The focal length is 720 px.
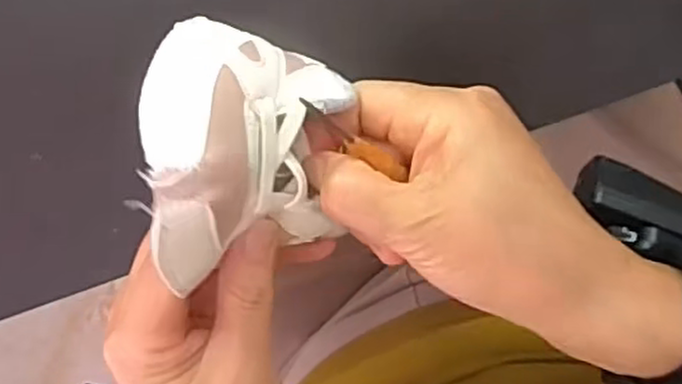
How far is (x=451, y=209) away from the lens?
0.249m

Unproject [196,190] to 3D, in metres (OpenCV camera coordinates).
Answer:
(-0.044, -0.001, 0.214)

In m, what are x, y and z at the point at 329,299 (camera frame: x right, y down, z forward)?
(-0.011, 0.074, 0.531)

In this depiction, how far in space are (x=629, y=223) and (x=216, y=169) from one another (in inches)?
6.82

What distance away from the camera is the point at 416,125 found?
26.0 cm

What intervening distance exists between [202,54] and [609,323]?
0.525 feet

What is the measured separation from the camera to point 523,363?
394 millimetres

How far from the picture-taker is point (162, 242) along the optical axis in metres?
0.219

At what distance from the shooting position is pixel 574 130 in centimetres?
47.4

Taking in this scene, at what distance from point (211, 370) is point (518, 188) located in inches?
4.92

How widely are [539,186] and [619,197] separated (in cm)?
6.9

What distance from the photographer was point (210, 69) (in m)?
0.235

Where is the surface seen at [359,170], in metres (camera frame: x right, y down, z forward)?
(0.005, -0.009, 0.254)

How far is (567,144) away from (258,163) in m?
0.285

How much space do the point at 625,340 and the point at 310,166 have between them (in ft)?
0.397

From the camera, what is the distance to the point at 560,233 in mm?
250

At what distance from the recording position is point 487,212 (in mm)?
248

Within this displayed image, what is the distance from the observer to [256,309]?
0.879 ft
